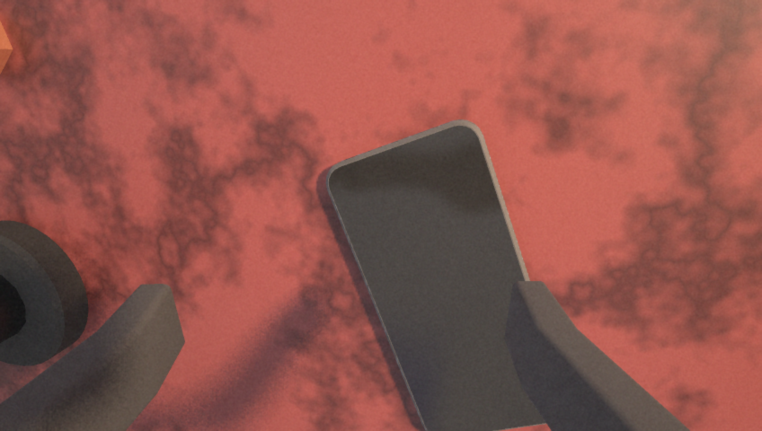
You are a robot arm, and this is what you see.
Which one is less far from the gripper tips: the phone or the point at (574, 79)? The phone.
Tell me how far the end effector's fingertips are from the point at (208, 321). 16.3cm.
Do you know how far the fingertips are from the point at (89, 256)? 21.2cm.
